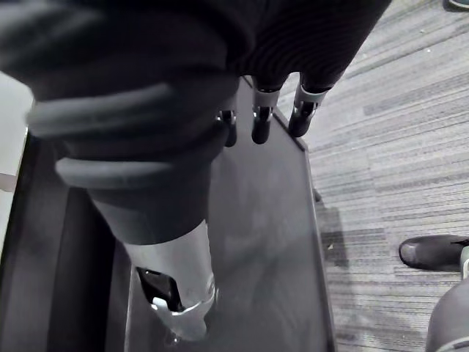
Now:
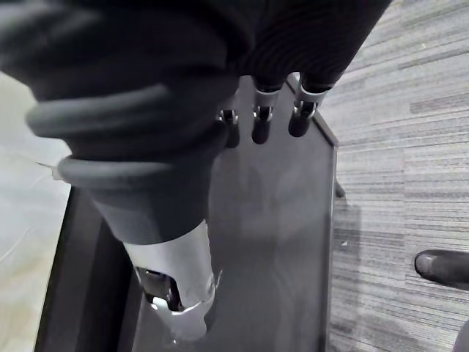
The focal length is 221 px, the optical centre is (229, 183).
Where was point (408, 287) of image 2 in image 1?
[399, 279]
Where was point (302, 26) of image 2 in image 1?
on the gripper
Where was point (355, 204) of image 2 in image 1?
[333, 207]
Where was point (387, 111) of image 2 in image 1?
[344, 116]
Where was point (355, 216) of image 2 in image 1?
[335, 218]
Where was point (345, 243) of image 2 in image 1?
[331, 247]
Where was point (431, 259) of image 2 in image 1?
[413, 247]
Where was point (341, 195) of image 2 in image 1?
[318, 199]
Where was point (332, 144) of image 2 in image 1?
[303, 149]
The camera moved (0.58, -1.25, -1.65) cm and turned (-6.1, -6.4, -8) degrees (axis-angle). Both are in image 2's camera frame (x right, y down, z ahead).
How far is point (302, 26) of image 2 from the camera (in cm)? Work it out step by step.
Match in image 1: it moves with the camera, so can't triangulate
Depth ~ 5.6 cm
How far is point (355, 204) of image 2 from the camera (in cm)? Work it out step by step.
Match in image 1: (333, 207)
Lens distortion: small
Corrected for the turn = (333, 207) rotated by (6.1, 6.4, 8) degrees = (361, 201)
Disparity in x = 361 - 355 = 6 px, too small to triangulate
Depth ~ 61.8 cm
